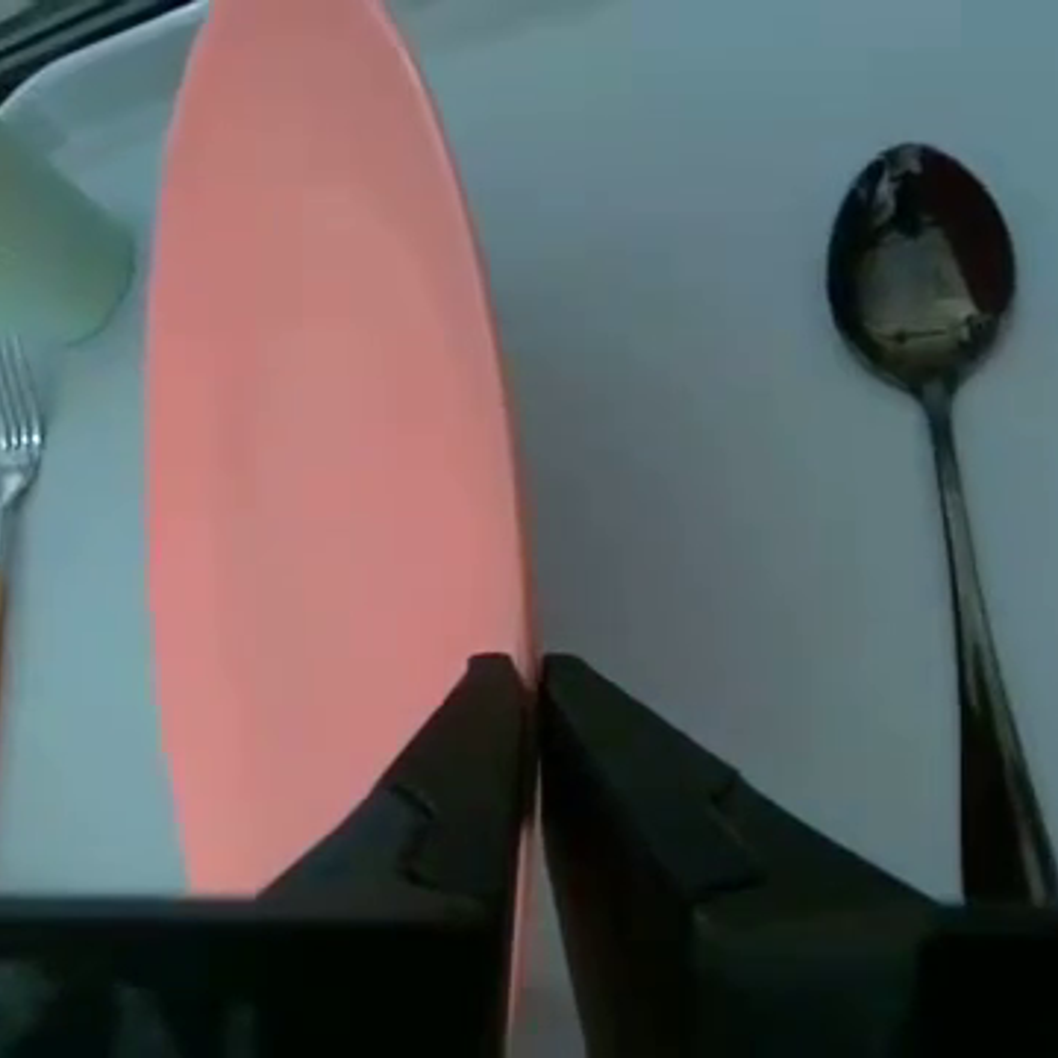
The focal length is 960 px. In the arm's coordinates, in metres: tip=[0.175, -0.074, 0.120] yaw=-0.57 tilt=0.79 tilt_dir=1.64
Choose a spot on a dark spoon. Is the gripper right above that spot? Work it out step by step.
Dark spoon: pixel (930, 354)
Where the gripper would land: (789, 732)
Offset right in the image ≈ 0.040 m
Offset up in the image ≈ 0.082 m
Image right, in the arm's axes = (cos(yaw), sin(yaw)) = (cos(-0.57), sin(-0.57)) = (0.842, -0.540)
Image up, in the arm's axes = (-sin(yaw), cos(yaw)) = (0.540, 0.842)
Move = offset right · image right + offset up · image up = 0.040 · (0.842, -0.540) + 0.082 · (0.540, 0.842) = (0.078, 0.047) m
New position = tip + move = (0.175, -0.074) + (0.078, 0.047) = (0.253, -0.027) m
Length of the move = √(0.078² + 0.047²) = 0.091 m
Lined up (within 0.02 m)? 0.091 ≥ 0.02, so no
